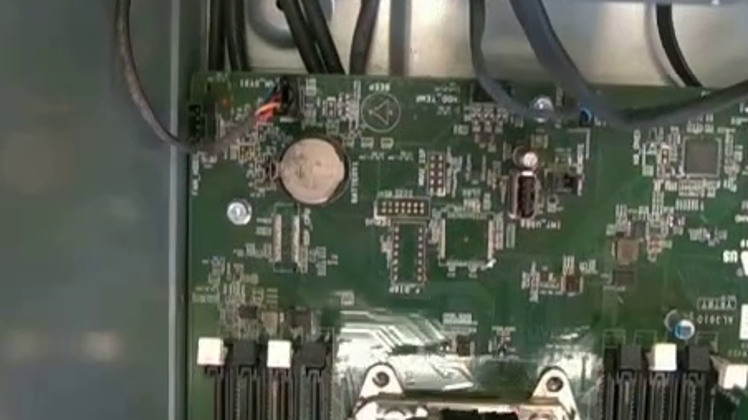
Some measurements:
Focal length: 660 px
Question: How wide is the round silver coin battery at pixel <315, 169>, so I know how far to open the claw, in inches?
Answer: 0.8 in, roughly.

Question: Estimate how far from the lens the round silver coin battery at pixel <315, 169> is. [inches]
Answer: Roughly 8.0 in from the viewpoint.

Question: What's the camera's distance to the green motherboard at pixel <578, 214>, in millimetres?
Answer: 211 mm, roughly.

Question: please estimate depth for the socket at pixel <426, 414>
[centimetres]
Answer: Roughly 20.7 cm.

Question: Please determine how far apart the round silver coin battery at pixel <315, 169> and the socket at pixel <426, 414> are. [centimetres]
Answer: 8.5 cm

